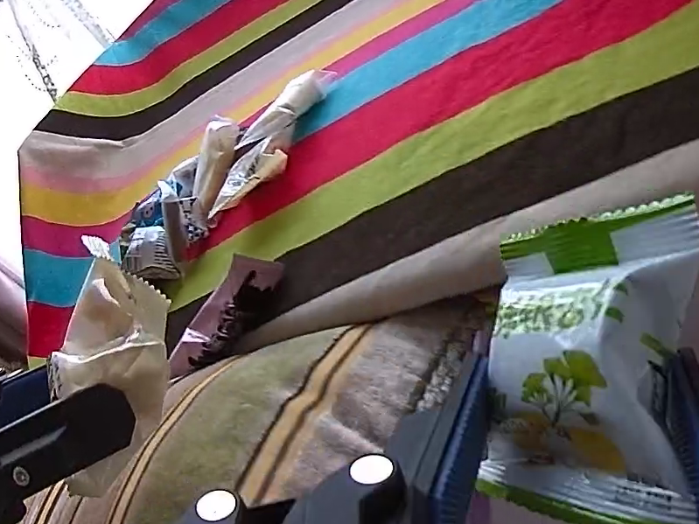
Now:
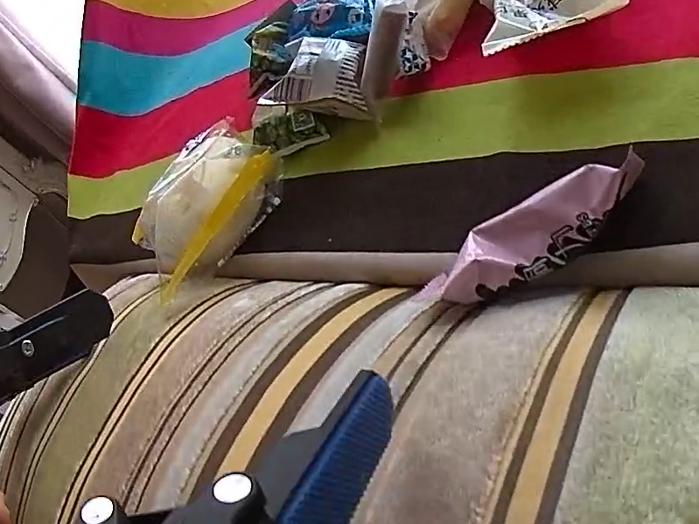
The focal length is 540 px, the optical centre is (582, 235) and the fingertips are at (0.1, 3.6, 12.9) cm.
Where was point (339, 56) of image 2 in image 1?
[154, 237]
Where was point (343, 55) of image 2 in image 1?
[156, 236]
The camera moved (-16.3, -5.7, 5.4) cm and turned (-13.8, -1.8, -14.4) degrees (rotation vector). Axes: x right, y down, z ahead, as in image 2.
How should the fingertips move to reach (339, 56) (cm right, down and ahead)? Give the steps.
Same point in image 1: (154, 237)
Lens distortion: too large to triangulate
Depth by eye ≈ 24.2 cm
Right of the camera ≈ -12.2 cm
Down from the camera ≈ -9.0 cm
Offset = (right, down, depth) - fingertips = (-12.2, -9.0, 24.2) - (0.1, 3.6, 12.9) = (-12.3, -12.6, 11.3) cm
Between the fingers? no
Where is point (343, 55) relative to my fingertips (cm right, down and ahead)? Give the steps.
Same point in image 1: (156, 236)
Lens distortion: too large to triangulate
Depth by eye ≈ 24.3 cm
Right of the camera ≈ -12.1 cm
Down from the camera ≈ -9.1 cm
Offset = (right, down, depth) - fingertips = (-12.1, -9.1, 24.3) - (0.1, 3.6, 12.9) = (-12.2, -12.7, 11.4) cm
Between the fingers? no
